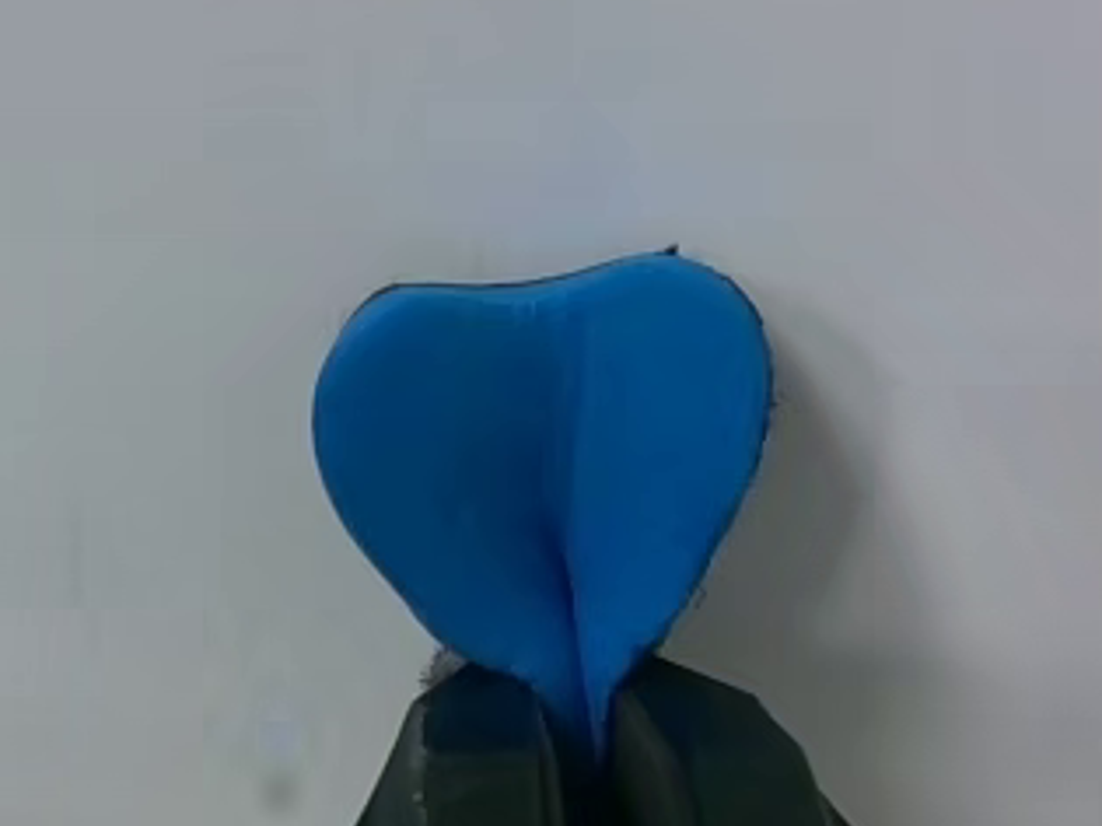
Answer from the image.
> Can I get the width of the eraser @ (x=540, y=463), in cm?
The eraser @ (x=540, y=463): about 2.8 centimetres.
